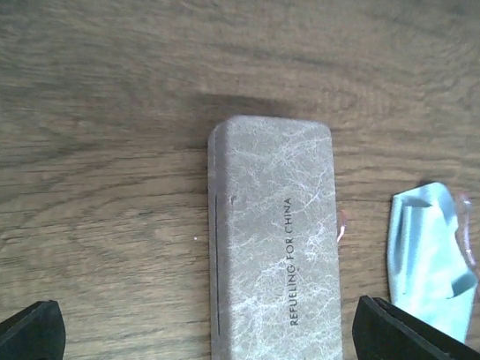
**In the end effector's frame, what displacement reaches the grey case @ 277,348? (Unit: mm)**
right 35 millimetres, then down 75 millimetres, then forward 55 millimetres

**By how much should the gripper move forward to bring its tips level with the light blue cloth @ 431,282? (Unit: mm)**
~122 millimetres

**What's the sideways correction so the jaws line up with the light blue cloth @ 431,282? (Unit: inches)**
right 6.2 inches

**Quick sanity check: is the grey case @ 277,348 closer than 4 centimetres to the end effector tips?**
no

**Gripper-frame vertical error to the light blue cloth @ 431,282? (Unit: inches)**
down 3.4 inches

